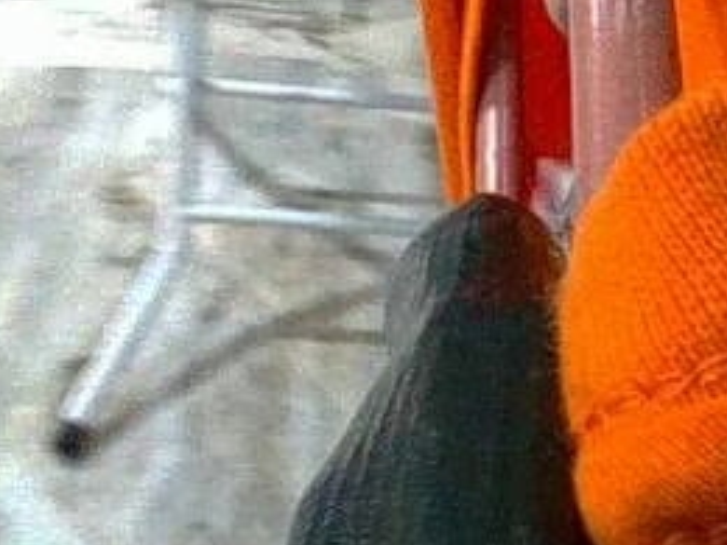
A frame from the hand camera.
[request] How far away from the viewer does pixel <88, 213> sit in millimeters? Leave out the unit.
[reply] 1298
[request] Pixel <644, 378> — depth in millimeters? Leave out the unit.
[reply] 57
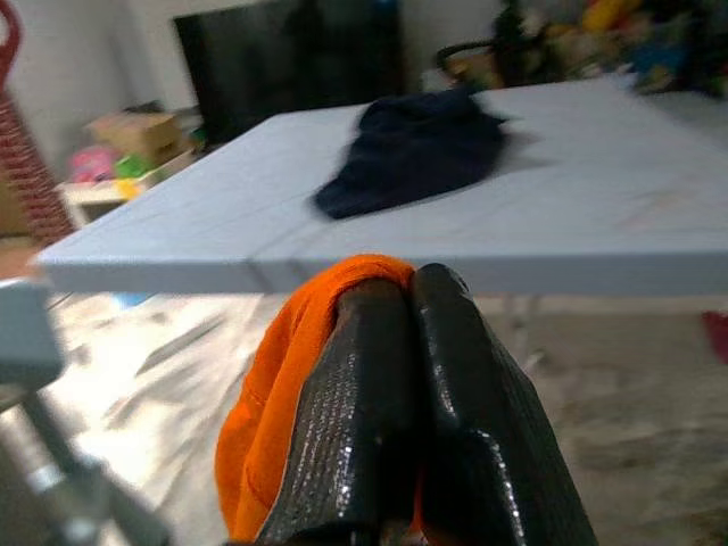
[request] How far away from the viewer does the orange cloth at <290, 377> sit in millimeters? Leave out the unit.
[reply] 87
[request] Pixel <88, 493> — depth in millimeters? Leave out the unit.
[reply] 801
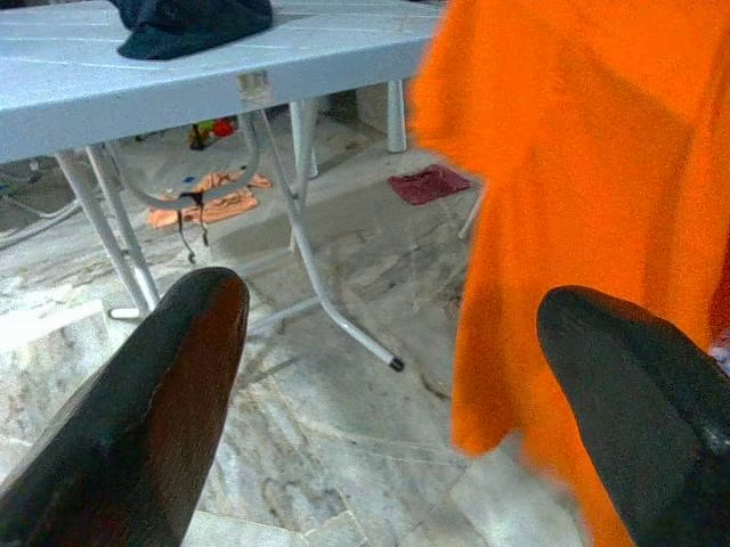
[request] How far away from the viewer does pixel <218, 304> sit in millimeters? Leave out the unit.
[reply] 83
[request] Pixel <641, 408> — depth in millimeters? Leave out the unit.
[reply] 68
